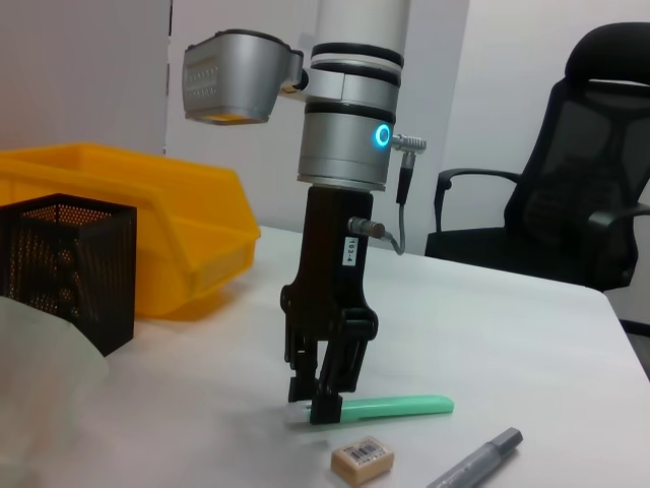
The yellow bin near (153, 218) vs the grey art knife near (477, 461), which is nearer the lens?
the grey art knife
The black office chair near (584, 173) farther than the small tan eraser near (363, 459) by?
approximately 174.8 centimetres
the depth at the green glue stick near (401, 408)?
approximately 43.0 centimetres
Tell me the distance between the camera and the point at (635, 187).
approximately 197.4 centimetres
